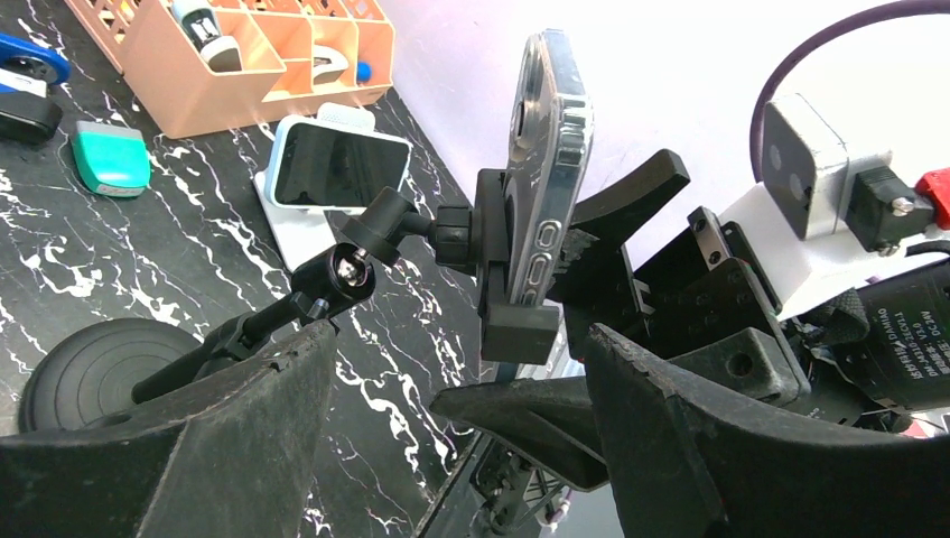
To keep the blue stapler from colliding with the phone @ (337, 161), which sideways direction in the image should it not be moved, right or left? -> Right
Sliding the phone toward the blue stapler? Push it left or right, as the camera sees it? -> Left
